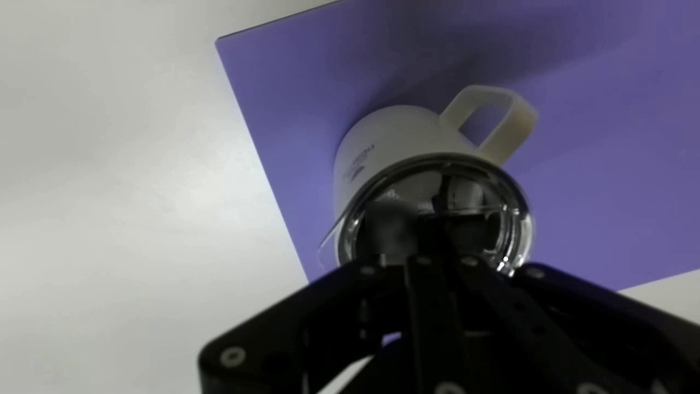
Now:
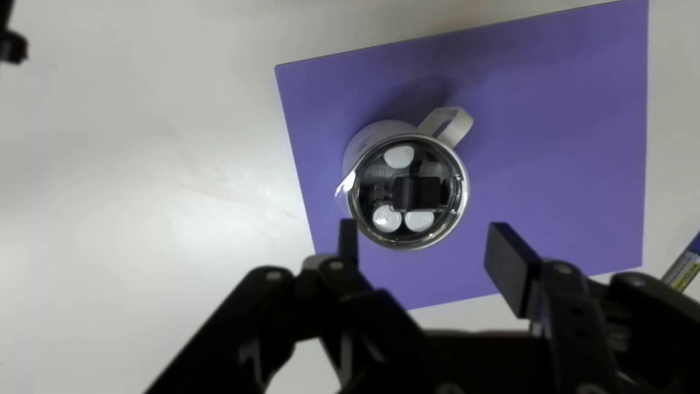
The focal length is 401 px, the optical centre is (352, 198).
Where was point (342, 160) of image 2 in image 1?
[332, 167]
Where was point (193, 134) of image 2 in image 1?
[115, 153]
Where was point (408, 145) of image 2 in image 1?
[432, 170]
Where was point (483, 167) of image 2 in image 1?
[530, 156]
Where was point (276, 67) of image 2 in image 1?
[218, 40]
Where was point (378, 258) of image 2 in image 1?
hidden
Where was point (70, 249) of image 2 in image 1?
out of view
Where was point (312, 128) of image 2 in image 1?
[284, 128]
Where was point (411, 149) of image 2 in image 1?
[437, 174]
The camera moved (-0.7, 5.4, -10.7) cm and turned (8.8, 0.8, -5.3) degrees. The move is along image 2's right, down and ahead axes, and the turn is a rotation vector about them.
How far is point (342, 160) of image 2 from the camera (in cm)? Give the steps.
Match in image 1: (332, 167)
Lens distortion: small
Corrected for the turn = (332, 167) rotated by (-8.8, -0.8, 5.3) degrees = (326, 227)
Disparity in y = 227 - 160 = 67 px
Pixels from centre = 227 - 198 = 29 px
Depth = (focal length × move down - pixels from centre × move ahead) / disparity = (401 × 5.4 - 29 × (-10.7)) / 67 = (2165.4 - (-310.3)) / 67 = 2475.7 / 67 = 37.0 cm
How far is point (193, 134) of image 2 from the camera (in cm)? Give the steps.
Match in image 1: (115, 153)
Lens distortion: small
Corrected for the turn = (115, 153) rotated by (-8.8, -0.8, 5.3) degrees = (112, 193)
Disparity in x = 112 - 193 = -81 px
Pixels from centre = 112 - 352 = -240 px
Depth = (focal length × move right - pixels from centre × move ahead) / disparity = (401 × (-0.7) - (-240) × (-10.7)) / (-81) = (-280.7 - 2568) / (-81) = -2848.7 / (-81) = 35.2 cm
